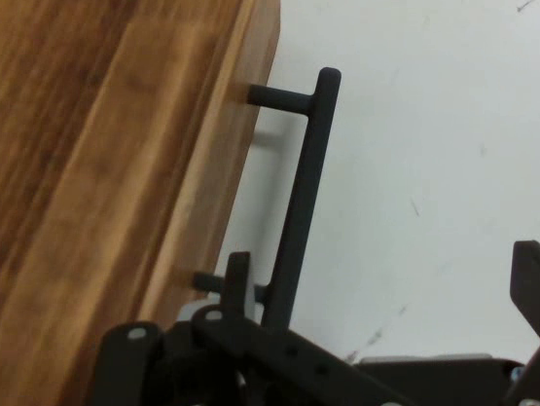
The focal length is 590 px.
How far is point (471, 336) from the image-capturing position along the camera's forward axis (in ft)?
1.070

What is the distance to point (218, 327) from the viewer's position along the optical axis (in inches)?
5.13

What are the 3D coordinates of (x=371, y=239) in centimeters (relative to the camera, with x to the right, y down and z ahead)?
(6.1, 2.2, 35.4)

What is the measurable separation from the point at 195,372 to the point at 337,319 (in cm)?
21.0

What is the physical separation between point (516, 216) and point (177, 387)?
0.285 metres

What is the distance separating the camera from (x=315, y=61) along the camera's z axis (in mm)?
406

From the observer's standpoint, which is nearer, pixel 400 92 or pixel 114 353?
pixel 114 353

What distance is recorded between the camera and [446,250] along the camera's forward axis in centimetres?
35.0

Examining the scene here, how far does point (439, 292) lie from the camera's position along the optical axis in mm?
338

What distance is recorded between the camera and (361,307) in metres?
0.336

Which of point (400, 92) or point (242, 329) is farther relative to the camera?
point (400, 92)

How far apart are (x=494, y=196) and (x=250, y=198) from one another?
15.2cm

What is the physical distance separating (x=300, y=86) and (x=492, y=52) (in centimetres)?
13.9

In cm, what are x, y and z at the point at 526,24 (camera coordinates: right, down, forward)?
(18.4, -12.8, 42.1)

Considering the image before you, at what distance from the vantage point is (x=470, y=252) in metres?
0.349

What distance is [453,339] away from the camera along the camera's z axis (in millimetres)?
326

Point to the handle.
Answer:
[302,201]
